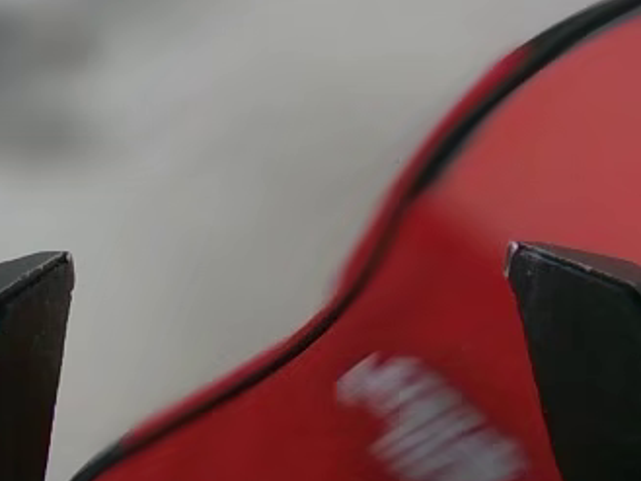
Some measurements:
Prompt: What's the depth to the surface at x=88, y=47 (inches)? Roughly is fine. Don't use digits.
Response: twelve inches

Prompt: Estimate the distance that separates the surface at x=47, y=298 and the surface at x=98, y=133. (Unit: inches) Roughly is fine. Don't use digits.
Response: seven inches

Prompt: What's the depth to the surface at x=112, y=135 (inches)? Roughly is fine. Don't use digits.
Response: ten inches

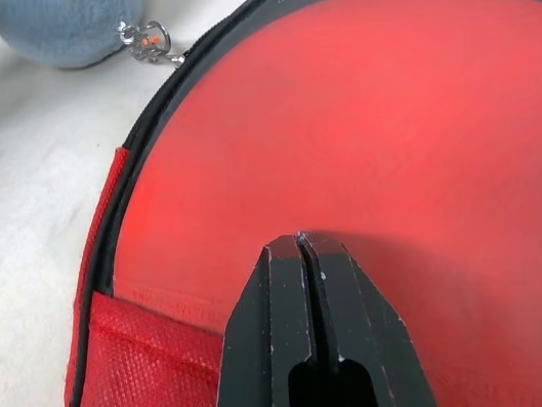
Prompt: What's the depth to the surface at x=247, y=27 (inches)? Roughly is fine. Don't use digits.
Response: six inches

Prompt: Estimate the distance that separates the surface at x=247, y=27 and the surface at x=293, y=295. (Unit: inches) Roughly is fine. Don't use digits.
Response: four inches

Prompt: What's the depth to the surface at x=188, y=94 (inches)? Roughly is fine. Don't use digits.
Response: six inches

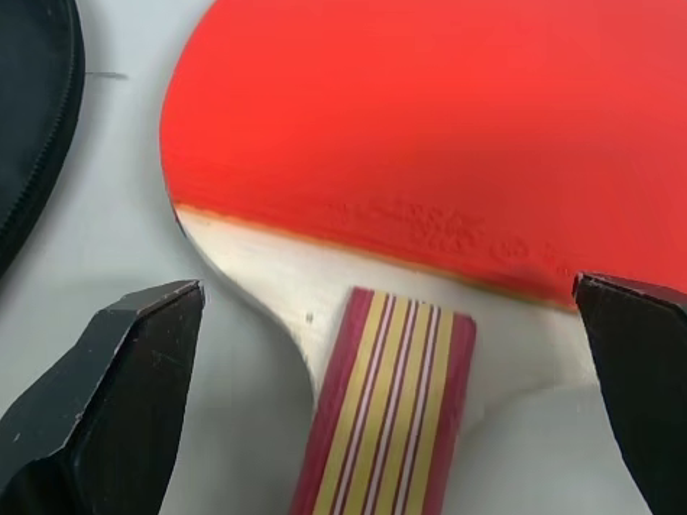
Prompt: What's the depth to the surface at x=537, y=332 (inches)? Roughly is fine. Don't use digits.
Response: five inches

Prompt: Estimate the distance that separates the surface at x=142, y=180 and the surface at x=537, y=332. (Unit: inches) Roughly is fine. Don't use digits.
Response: four inches

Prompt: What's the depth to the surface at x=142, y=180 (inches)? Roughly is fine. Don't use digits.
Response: six inches

